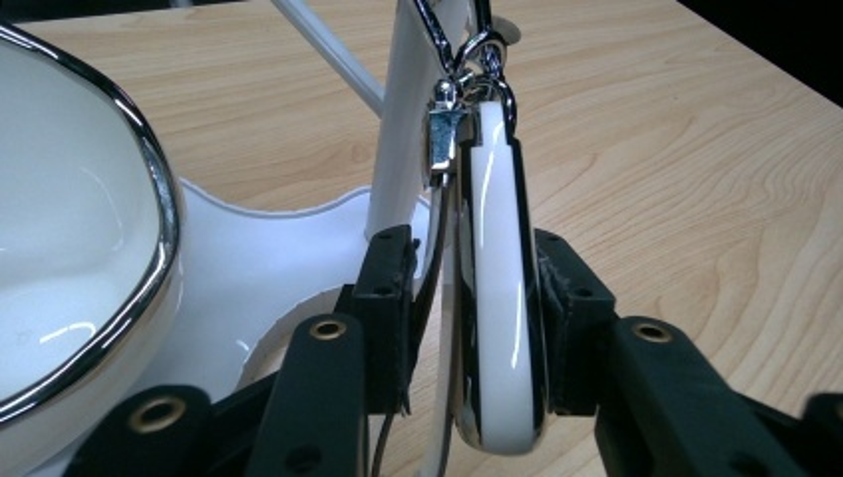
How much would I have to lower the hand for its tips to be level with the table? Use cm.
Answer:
8.4
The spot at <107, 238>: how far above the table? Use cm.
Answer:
3.0
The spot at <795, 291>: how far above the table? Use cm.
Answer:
0.0
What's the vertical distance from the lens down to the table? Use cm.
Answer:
17.8
